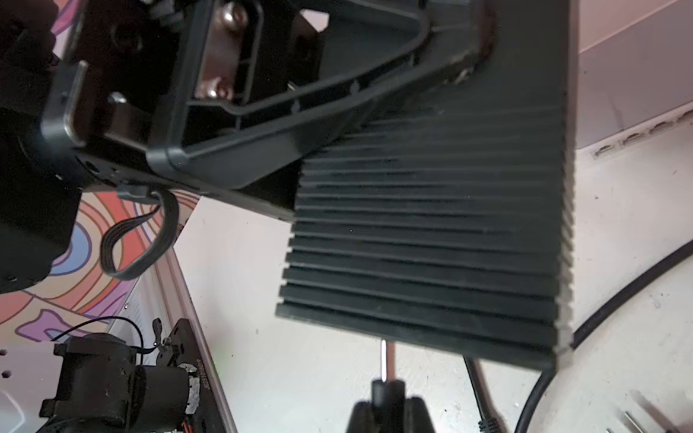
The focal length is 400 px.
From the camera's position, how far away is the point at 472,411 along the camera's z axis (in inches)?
10.30

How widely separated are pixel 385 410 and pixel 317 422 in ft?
0.962

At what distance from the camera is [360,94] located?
9.3 cm

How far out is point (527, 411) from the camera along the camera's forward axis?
0.225 metres

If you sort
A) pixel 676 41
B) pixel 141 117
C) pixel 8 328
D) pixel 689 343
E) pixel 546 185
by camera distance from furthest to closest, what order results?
pixel 8 328 → pixel 676 41 → pixel 689 343 → pixel 141 117 → pixel 546 185

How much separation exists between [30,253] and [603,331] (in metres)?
0.283

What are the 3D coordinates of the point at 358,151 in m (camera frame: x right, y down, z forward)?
(0.003, -0.016, 0.101)

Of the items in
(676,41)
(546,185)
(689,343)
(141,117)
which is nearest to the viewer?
(546,185)

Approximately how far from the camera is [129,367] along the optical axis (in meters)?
0.435

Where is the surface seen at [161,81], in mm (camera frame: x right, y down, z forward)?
(-55, -39, 126)

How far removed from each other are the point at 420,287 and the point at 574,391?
0.198 m

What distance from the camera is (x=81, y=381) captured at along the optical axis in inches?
15.51

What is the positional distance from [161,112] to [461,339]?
0.094m

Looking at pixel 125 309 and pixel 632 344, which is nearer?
pixel 632 344

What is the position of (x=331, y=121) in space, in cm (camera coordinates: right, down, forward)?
(-0.3, -2.2, 9.8)

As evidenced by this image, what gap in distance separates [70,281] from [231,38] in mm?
712

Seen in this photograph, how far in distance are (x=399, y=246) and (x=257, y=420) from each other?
0.376 m

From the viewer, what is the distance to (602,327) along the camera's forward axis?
0.724 feet

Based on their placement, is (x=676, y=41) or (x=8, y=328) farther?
(x=8, y=328)

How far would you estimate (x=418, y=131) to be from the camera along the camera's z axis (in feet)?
0.302

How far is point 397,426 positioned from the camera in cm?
8.7

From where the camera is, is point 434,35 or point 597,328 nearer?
point 434,35

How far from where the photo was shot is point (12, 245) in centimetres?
17.1
